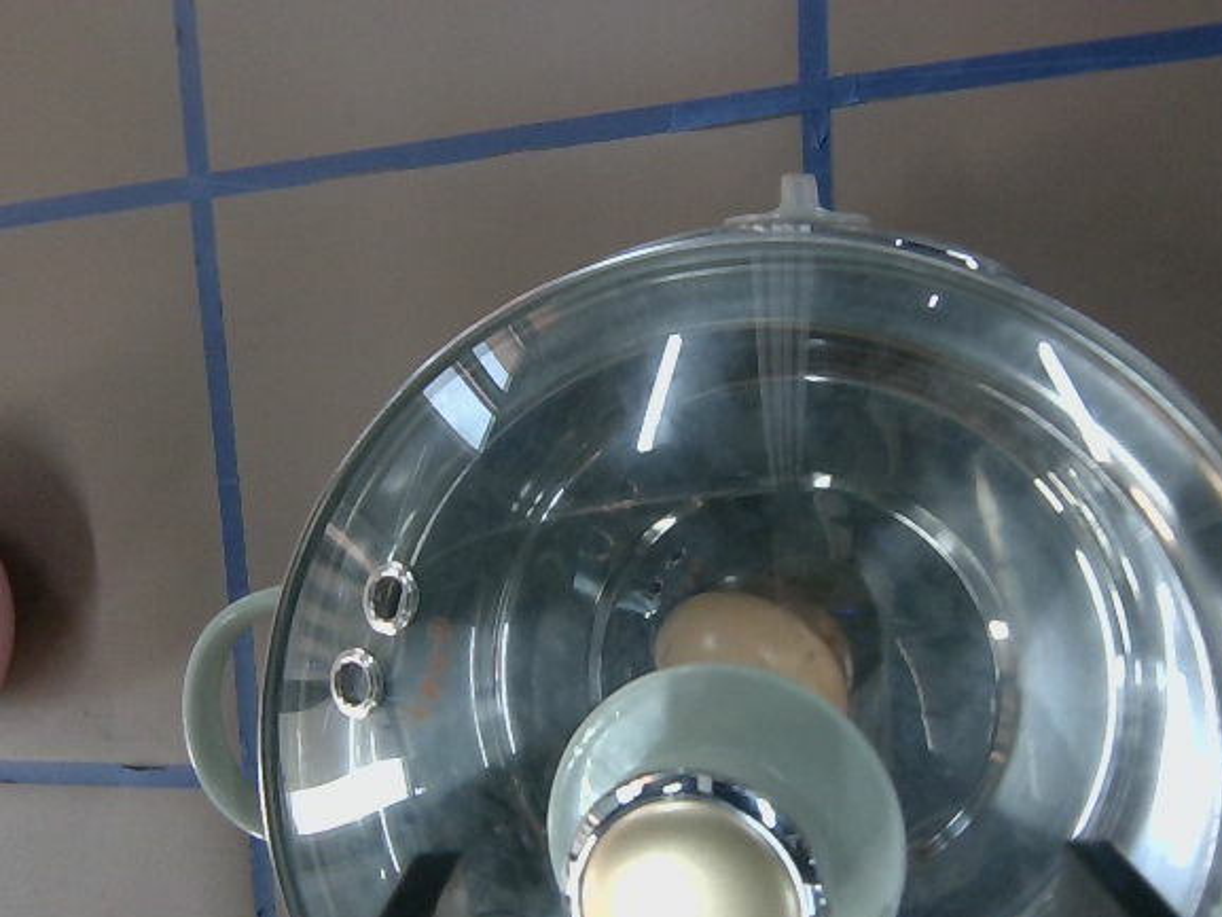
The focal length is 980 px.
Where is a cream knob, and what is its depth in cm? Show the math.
Position in the image: (691, 909)
Endpoints: (577, 907), (814, 907)
Span in the image = 814 − 577 = 237 px
Real span ≈ 3.9 cm
Distance from the camera = focal length × real span ÷ span in the image = 980 × 3.9 ÷ 237 = 16.1 cm
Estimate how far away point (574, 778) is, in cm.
18.5
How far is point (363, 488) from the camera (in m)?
0.232
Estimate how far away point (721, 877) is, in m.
0.153
